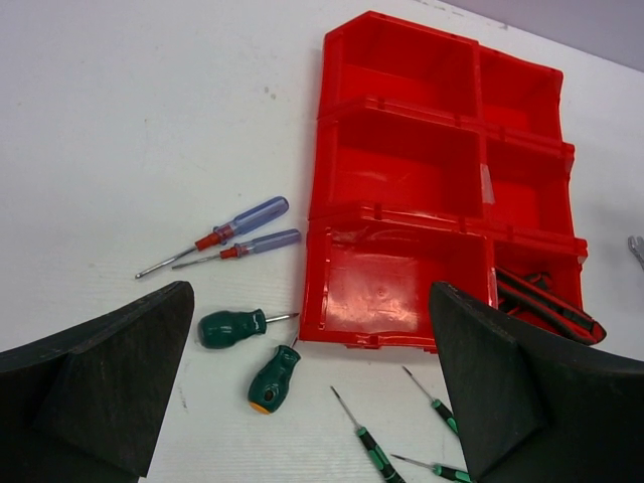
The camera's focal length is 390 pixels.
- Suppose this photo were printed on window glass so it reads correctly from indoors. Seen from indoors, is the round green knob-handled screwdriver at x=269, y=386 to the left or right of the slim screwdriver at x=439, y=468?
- Left
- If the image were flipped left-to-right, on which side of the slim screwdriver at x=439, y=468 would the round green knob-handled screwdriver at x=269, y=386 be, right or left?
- Right
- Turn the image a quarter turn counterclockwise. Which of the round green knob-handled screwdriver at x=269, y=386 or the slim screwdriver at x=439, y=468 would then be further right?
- The slim screwdriver
